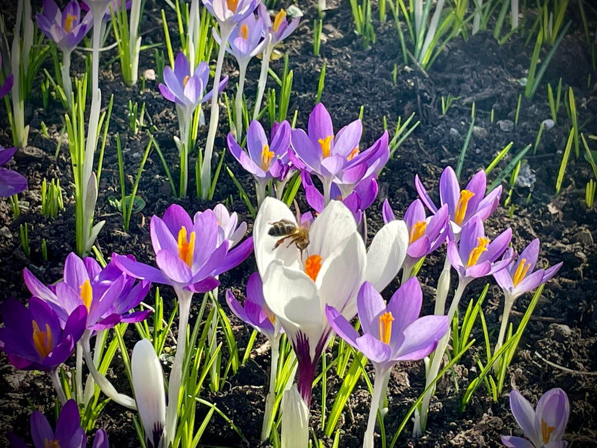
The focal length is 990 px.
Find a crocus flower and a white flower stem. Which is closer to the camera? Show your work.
Crocus flower: at (462, 198), depth ≈ 35.5 cm
White flower stem: at (213, 114), depth ≈ 42.8 cm
Compare the depths: 35.5 < 42.8
Closer to the camera: crocus flower
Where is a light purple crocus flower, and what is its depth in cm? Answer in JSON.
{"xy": [93, 293], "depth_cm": 32.0}
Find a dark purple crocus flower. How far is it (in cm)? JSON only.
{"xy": [187, 251], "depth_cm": 31.0}
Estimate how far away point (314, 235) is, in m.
0.308
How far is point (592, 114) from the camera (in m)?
0.511
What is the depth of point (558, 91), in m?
0.512
